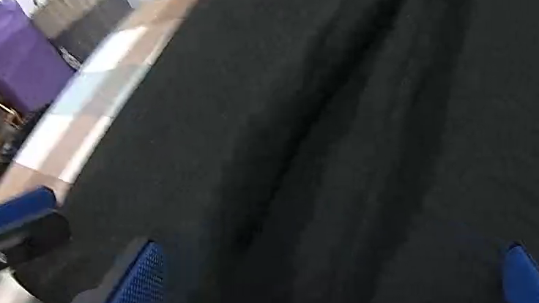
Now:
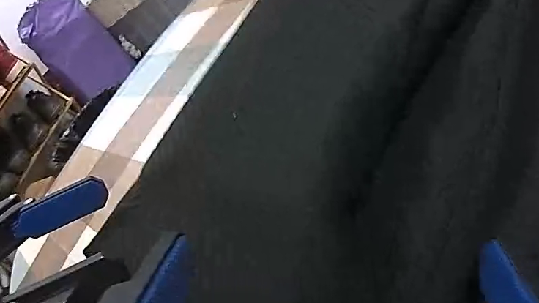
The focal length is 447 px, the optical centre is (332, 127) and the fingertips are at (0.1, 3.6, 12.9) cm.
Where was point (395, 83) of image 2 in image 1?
[296, 110]
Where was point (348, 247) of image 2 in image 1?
[245, 273]
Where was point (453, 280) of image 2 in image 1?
out of view
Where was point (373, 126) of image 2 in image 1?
[273, 153]
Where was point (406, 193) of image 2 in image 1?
[301, 221]
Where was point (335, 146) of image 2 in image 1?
[236, 173]
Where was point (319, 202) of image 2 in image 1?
[219, 228]
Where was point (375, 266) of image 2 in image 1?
[269, 292]
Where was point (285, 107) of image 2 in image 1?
[195, 133]
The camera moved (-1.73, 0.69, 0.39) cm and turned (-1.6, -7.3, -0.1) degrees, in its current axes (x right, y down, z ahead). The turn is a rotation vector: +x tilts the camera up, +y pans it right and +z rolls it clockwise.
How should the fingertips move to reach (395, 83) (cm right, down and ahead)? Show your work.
Match in image 1: (296, 110)
Lens distortion: small
Corrected for the turn = (296, 110) rotated by (1.6, 7.3, 0.1) degrees = (353, 98)
Parallax in x = 353 - 395 = -42 px
Pixels from centre = 353 - 332 = 21 px
Depth = (focal length × move right - pixels from centre × move ahead) / parallax = (447 × (-1.73) - 21 × 0.39) / (-42) = (-773.31 - 8.19) / (-42) = -781.5 / (-42) = 18.6 cm
Right of the camera = (x - centre x) × depth / focal length = (395 - 332) × 18.6 / 447 = 2.6 cm
Down from the camera = (y - centre y) × depth / focal length = (83 - 127) × 18.6 / 447 = -1.8 cm
Offset = (right, down, depth) - fingertips = (2.6, -1.8, 18.6) - (0.1, 3.6, 12.9) = (2.5, -5.4, 5.7) cm
Between the fingers? no
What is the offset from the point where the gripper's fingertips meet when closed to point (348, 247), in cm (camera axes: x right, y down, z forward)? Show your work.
Match in image 1: (245, 273)
Lens distortion: too large to triangulate
Depth by eye ≈ 15.0 cm
Right of the camera = (x - centre x) × depth / focal length = (348 - 332) × 15.0 / 447 = 0.5 cm
Down from the camera = (y - centre y) × depth / focal length = (247 - 127) × 15.0 / 447 = 4.0 cm
Offset = (right, down, depth) - fingertips = (0.5, 4.0, 15.0) - (0.1, 3.6, 12.9) = (0.4, 0.4, 2.1) cm
Between the fingers? no
